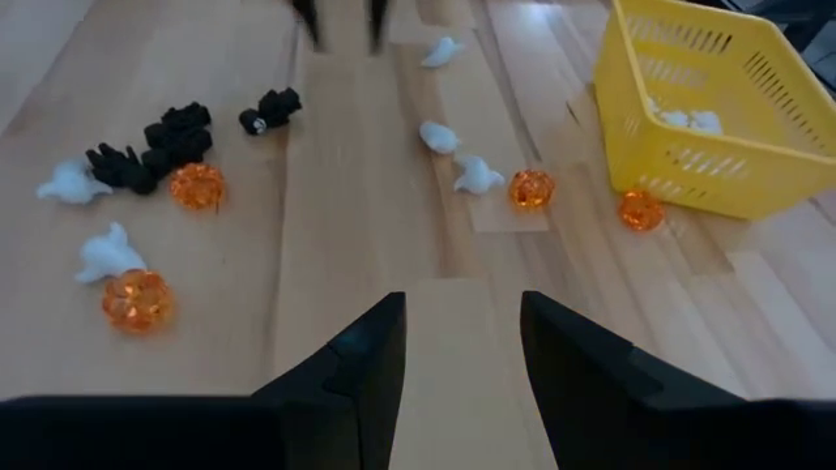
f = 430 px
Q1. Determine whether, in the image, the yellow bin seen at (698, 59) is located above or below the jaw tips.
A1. above

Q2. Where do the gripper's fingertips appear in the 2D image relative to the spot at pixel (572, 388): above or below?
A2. above

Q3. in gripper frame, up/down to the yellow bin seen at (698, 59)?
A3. up by 69 mm

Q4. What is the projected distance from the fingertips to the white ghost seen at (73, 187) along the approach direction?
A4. roughly 84 mm

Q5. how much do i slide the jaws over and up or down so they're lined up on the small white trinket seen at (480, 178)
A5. right by 19 mm, up by 6 mm

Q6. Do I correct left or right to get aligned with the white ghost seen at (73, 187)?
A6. left

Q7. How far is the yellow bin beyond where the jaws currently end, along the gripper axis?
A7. roughly 233 mm

